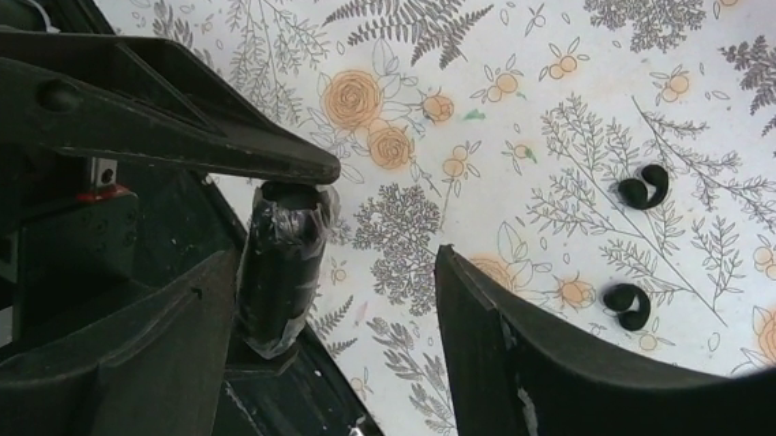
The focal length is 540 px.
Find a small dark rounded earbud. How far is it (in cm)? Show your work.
Position in the image: (632, 188)
Opposite edges: (623, 202), (667, 177)
Apparent size = √((667 - 623)² + (202 - 177)²) = 51 px
Real size ≈ 2.7 cm
Depth = focal length · real size / apparent size = 540 · 2.7 / 51 = 28.6 cm
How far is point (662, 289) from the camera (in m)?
0.31
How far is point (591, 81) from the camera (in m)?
0.32
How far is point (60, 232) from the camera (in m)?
0.18
